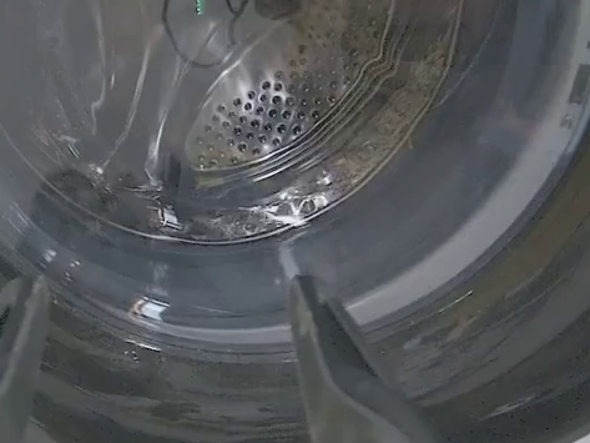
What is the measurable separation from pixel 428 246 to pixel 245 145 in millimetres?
121

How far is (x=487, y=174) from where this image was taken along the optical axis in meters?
0.356

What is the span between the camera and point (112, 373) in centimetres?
33.0

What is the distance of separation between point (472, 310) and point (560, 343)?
0.152 ft

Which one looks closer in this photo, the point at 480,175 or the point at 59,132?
the point at 59,132

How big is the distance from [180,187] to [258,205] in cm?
4.9

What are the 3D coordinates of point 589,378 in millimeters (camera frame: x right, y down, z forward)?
(151, 83, 343)

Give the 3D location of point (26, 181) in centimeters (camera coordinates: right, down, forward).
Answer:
(-14.7, -2.2, 31.4)

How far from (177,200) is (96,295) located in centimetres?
7.4

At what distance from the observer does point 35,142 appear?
0.310 meters

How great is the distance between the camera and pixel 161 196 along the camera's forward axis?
1.154ft

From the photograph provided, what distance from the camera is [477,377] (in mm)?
351

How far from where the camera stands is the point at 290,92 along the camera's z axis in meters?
0.345

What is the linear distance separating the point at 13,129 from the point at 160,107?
0.263 ft

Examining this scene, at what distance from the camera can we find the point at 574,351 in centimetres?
34.4

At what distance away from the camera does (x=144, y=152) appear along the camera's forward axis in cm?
33.9

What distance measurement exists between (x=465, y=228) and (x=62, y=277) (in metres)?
0.231

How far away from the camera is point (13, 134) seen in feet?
0.990

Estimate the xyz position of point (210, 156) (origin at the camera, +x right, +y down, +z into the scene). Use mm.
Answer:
(-51, -37, 352)
